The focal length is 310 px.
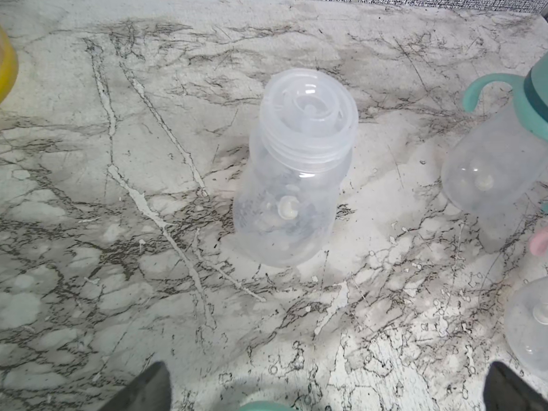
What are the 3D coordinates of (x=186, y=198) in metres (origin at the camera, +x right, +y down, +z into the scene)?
(-0.069, -0.006, 0.269)

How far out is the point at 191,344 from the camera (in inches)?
8.79

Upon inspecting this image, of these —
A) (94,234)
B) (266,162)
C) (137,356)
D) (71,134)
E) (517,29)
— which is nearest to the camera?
(266,162)

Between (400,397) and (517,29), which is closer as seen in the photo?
(400,397)

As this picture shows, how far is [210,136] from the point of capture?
0.979 ft

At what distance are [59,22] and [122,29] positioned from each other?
0.174 feet

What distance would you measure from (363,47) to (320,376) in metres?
0.360

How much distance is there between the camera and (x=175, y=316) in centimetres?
23.0

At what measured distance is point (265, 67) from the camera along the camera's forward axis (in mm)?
348

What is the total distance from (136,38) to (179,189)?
0.172 m

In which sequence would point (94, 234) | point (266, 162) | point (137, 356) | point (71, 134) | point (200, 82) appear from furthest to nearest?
point (200, 82), point (71, 134), point (94, 234), point (137, 356), point (266, 162)

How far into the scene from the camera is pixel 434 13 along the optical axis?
458 millimetres

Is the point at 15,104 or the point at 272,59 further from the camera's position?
the point at 272,59

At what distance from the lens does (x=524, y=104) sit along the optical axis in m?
0.208

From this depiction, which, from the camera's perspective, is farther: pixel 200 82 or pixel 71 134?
pixel 200 82

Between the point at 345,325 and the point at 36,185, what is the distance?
0.250m

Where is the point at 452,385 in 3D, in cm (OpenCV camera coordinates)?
(13.8, 13.0, 22.6)

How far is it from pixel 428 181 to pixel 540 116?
0.118 metres

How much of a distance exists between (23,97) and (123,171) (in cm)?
10.5

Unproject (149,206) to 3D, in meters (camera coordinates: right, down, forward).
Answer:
(-0.094, 0.000, 0.263)

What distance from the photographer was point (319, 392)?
8.57 inches

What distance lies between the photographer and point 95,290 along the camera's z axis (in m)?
0.232

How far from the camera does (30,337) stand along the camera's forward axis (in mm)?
217
